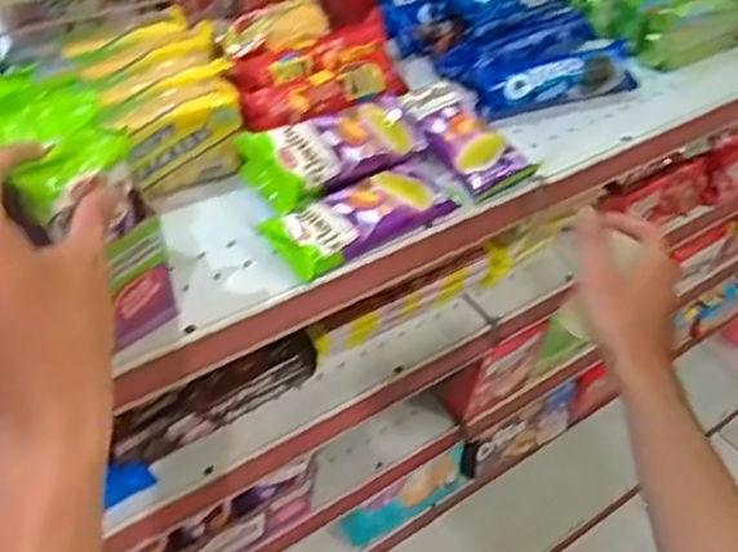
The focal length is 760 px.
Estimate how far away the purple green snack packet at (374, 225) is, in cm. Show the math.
Edge pixels: (277, 254), (450, 173)
Actual span ~ 14.9 cm
Span in pixels = sqrt((450 - 277)**2 + (254 - 173)**2) = 191 px
Depth = focal length * actual span / span in pixels = 760 * 14.9 / 191 = 59.3 cm
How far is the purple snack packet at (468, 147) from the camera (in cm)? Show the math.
Edge pixels: (421, 86), (509, 188)
Actual span ~ 11.7 cm
Span in pixels = sqrt((509 - 421)**2 + (188 - 86)**2) = 135 px
Depth = focal length * actual span / span in pixels = 760 * 11.7 / 135 = 65.9 cm
